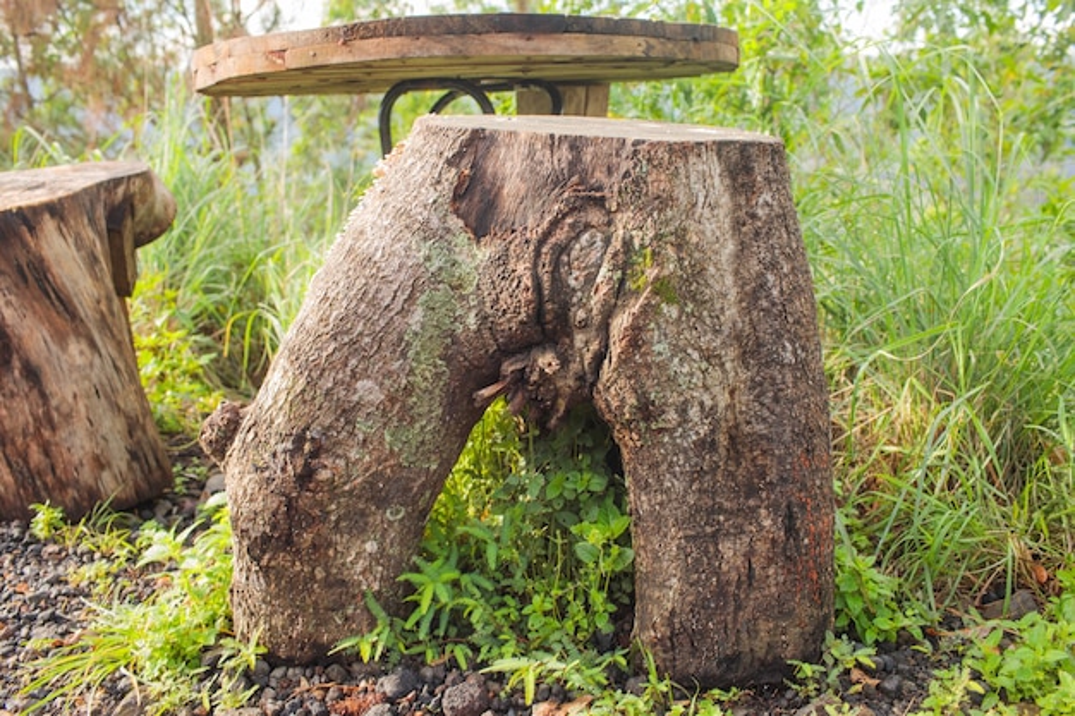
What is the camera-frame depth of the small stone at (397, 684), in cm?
218.4
